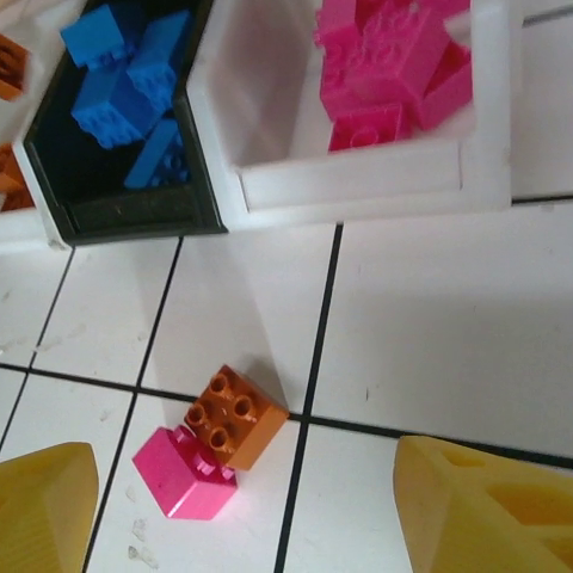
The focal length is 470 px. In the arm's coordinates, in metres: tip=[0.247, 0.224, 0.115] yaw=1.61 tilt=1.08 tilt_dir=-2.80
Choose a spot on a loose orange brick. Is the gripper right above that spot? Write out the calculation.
Loose orange brick: at (233, 416)
Spot straight below the gripper: (388, 511)
Error right in the image ≈ -0.053 m
Error up in the image ≈ 0.038 m
Image right, in the arm's axes = (cos(yaw), sin(yaw)) = (cos(1.61), sin(1.61)) = (-0.039, 0.999)
Image up, in the arm's axes = (-sin(yaw), cos(yaw)) = (-0.999, -0.039)
Move = error right · image right + error up · image up = -0.053 · (-0.039, 0.999) + 0.038 · (-0.999, -0.039) = (-0.036, -0.054) m
Goal = tip + move = (0.247, 0.224) + (-0.036, -0.054) = (0.211, 0.170) m
Length of the move = √((-0.036)² + (-0.054)²) = 0.065 m
Lined up (within 0.02 m)? 0.065 ≥ 0.02, so no
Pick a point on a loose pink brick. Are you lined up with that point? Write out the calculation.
Loose pink brick: at (183, 474)
Spot straight below the gripper: (388, 511)
Error right in the image ≈ -0.069 m
Error up in the image ≈ 0.015 m
Image right, in the arm's axes = (cos(yaw), sin(yaw)) = (cos(1.61), sin(1.61)) = (-0.039, 0.999)
Image up, in the arm's axes = (-sin(yaw), cos(yaw)) = (-0.999, -0.039)
Move = error right · image right + error up · image up = -0.069 · (-0.039, 0.999) + 0.015 · (-0.999, -0.039) = (-0.012, -0.070) m
Goal = tip + move = (0.247, 0.224) + (-0.012, -0.070) = (0.235, 0.154) m
Length of the move = √((-0.012)² + (-0.070)²) = 0.071 m
Lined up (within 0.02 m)? 0.071 ≥ 0.02, so no
